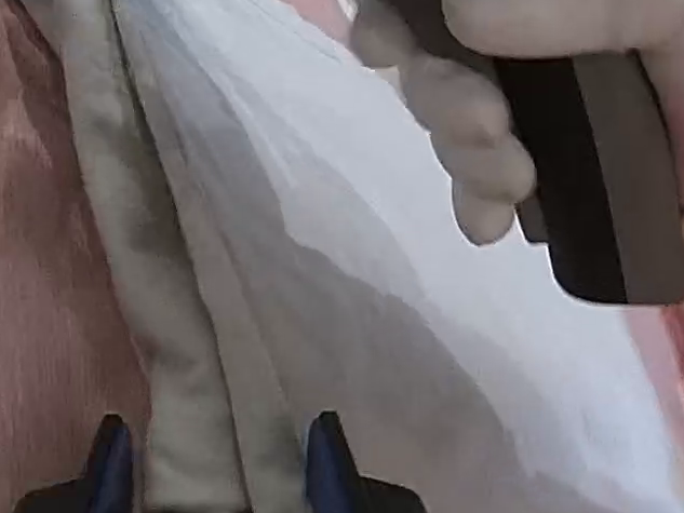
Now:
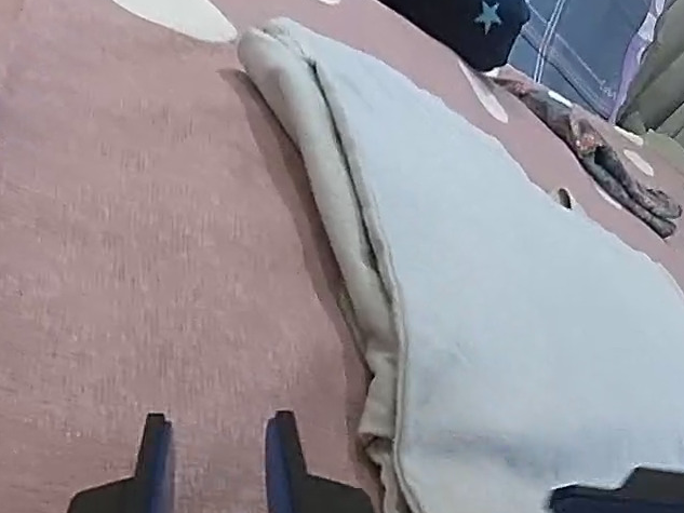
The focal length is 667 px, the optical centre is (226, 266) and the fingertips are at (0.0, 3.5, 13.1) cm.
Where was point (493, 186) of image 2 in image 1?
[357, 116]
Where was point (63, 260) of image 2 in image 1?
out of view
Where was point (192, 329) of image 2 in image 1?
out of view
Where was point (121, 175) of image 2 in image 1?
out of view
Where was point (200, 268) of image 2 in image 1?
out of view
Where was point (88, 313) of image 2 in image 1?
out of view
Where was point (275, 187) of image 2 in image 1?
[28, 123]
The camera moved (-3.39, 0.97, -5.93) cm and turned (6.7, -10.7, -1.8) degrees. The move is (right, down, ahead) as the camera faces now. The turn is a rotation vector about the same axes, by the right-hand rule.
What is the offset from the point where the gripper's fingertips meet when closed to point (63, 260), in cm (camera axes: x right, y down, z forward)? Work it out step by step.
Match in image 1: out of view, so can't triangulate
Depth ~ 16.3 cm
Right of the camera = (x - centre x) * depth / focal length = (63 - 226) * 16.3 / 667 = -4.0 cm
Down from the camera = (y - centre y) * depth / focal length = (260 - 266) * 16.3 / 667 = -0.1 cm
Offset = (right, down, depth) - fingertips = (-4.0, -0.1, 16.3) - (0.0, 3.5, 13.1) = (-4.0, -3.6, 3.2) cm
Is that point where the fingertips would close? no
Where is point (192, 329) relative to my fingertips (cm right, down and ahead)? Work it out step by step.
Match in image 1: out of view, so can't triangulate
Depth ~ 16.8 cm
Right of the camera = (x - centre x) * depth / focal length = (192 - 226) * 16.8 / 667 = -0.9 cm
Down from the camera = (y - centre y) * depth / focal length = (329 - 266) * 16.8 / 667 = 1.6 cm
Offset = (right, down, depth) - fingertips = (-0.9, 1.6, 16.8) - (0.0, 3.5, 13.1) = (-0.9, -1.9, 3.7) cm
Is that point where the fingertips would close? no
